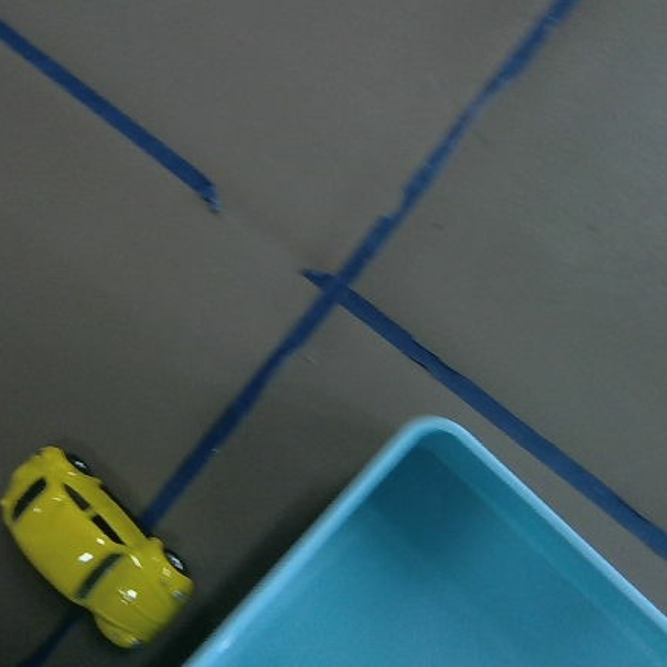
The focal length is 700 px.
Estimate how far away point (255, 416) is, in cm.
36.8
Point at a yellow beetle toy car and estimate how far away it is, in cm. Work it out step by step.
Position in the image: (67, 524)
Edge pixels: (17, 471), (167, 623)
Apparent span = √((167 - 17)² + (623 - 471)²) = 214 px
Actual span ≈ 10.6 cm
Depth = focal length × actual span / apparent span = 700 × 10.6 / 214 = 34.7 cm
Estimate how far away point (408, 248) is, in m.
0.368
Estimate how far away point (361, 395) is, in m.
0.361
